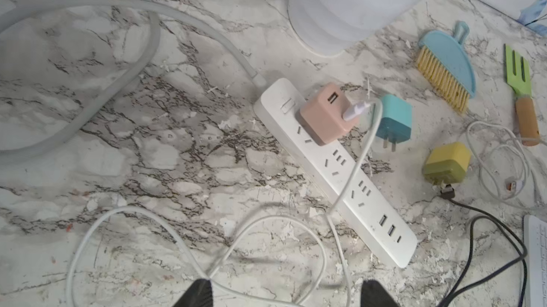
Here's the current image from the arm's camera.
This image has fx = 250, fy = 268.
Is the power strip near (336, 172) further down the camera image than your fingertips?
No.
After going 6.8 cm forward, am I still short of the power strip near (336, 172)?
Yes.
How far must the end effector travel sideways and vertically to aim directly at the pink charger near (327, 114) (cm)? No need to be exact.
For a straight-on approach to the pink charger near (327, 114), shift the end effector 4 cm right and 2 cm up.
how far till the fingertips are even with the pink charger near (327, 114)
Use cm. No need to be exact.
The along-axis distance from the fingertips to the pink charger near (327, 114) works out to 13 cm.
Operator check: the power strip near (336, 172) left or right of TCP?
In this image, the power strip near (336, 172) sits on the gripper's right.
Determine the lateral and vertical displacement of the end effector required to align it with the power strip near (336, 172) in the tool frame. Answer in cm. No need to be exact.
Aligning the claw with the power strip near (336, 172) in gripper coordinates takes 5 cm right and 5 cm down.
